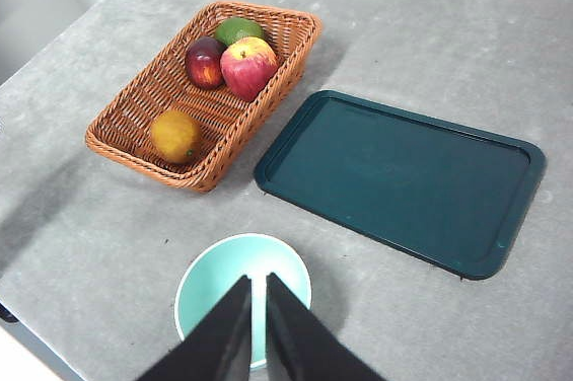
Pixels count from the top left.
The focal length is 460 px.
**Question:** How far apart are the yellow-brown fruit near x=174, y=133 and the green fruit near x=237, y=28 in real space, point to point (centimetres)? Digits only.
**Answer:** 17.5

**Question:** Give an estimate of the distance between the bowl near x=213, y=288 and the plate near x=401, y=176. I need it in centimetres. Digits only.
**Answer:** 22.5

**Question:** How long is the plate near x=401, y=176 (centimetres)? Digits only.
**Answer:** 27.2

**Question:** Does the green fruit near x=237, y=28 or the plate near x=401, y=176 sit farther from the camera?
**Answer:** green fruit

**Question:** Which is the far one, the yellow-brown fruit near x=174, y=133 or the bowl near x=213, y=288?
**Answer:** yellow-brown fruit

